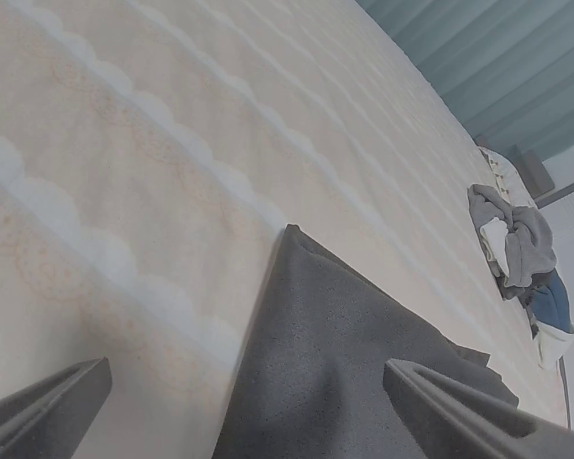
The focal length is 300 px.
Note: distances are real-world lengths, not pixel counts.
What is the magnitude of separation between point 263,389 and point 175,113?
0.465 ft

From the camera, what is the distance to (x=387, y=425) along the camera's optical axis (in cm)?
14.3

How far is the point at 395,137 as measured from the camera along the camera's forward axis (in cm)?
38.4

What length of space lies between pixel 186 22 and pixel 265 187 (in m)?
0.150

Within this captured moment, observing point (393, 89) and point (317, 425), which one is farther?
point (393, 89)

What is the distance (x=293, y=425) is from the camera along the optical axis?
0.358 ft

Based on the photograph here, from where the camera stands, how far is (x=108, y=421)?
0.076 meters

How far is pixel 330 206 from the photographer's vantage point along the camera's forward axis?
0.210m

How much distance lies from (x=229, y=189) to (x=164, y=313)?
73mm

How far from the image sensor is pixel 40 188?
88mm

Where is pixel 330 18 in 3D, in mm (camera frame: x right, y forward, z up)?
(93, 492, 391)

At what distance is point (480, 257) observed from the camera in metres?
0.458

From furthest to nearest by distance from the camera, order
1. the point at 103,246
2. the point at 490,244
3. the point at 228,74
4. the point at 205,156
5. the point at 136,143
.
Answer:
the point at 490,244
the point at 228,74
the point at 205,156
the point at 136,143
the point at 103,246

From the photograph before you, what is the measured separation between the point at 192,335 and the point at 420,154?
0.436 m

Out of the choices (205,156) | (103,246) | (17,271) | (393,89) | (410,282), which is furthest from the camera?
(393,89)

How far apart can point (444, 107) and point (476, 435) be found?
4.060ft

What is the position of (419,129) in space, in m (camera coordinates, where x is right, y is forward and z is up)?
(0.244, 0.516, 0.179)

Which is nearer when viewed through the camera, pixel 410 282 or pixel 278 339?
pixel 278 339

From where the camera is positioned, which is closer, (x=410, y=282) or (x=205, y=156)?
(x=205, y=156)

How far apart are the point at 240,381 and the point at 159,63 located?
0.178 meters

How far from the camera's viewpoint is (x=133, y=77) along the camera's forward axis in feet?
0.457

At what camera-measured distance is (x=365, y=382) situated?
0.477ft

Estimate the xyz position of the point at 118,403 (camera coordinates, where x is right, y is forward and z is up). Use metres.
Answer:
(-0.054, 0.081, -0.058)
